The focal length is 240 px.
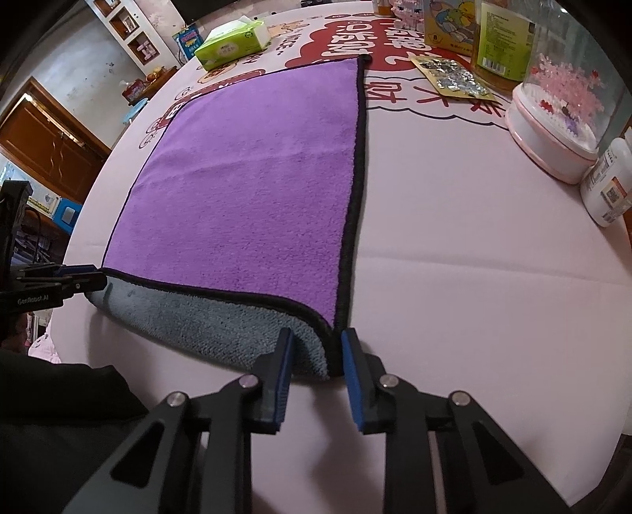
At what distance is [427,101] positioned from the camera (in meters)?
0.18

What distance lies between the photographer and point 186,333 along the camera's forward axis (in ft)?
0.47

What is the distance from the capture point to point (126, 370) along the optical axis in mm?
165

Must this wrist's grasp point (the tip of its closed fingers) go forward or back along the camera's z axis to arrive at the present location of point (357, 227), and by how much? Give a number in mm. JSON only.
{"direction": "forward", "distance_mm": 25}

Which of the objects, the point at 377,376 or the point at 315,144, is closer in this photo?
the point at 377,376

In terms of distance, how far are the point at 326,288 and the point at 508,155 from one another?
0.646ft

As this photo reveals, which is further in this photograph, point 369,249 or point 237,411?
point 369,249

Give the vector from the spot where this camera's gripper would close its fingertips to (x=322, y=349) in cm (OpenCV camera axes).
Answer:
(0.1, 0.3, -0.9)

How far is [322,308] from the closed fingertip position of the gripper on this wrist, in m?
0.02

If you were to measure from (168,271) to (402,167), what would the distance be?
20.5 cm

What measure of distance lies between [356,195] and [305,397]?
0.438 ft

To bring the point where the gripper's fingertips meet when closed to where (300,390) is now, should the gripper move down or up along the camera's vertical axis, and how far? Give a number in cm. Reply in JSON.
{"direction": "down", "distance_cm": 3.4}

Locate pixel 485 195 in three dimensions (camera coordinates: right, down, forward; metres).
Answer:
(0.123, -0.056, 0.140)

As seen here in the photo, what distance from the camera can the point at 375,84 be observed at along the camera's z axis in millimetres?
200

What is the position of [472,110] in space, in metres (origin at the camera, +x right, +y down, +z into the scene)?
(0.156, -0.163, 0.165)

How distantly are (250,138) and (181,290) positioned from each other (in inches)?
6.07

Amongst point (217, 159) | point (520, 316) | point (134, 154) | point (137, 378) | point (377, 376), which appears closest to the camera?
point (377, 376)

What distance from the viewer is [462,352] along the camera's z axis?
0.12m

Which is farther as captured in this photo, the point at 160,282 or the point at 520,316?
the point at 160,282

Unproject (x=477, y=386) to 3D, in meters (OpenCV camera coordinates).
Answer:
(0.094, 0.067, 0.108)

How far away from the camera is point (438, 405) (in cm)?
6.6

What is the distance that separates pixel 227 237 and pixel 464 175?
0.19 metres

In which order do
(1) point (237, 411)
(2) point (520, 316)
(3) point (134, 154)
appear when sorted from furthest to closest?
1. (3) point (134, 154)
2. (2) point (520, 316)
3. (1) point (237, 411)

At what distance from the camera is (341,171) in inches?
6.54

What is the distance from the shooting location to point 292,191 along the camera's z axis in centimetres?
17.0

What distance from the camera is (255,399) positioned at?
0.07 m

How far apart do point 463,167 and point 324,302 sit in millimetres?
147
